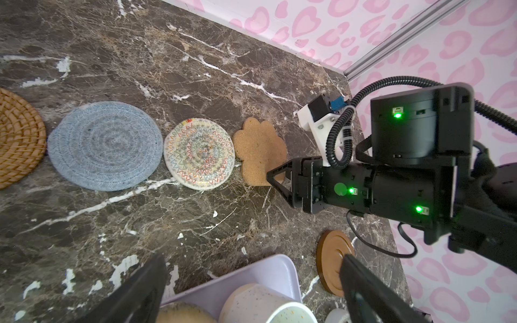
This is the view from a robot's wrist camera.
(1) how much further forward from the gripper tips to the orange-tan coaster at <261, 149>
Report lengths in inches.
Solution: 9.6 in
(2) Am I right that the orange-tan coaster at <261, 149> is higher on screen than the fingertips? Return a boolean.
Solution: true
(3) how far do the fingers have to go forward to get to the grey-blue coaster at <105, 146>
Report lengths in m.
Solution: 0.137 m
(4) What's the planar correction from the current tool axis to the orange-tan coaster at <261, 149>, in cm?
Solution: right: 2.1 cm, then down: 4.3 cm
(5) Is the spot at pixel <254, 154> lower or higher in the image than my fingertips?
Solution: higher
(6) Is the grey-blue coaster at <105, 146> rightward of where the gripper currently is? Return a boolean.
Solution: false
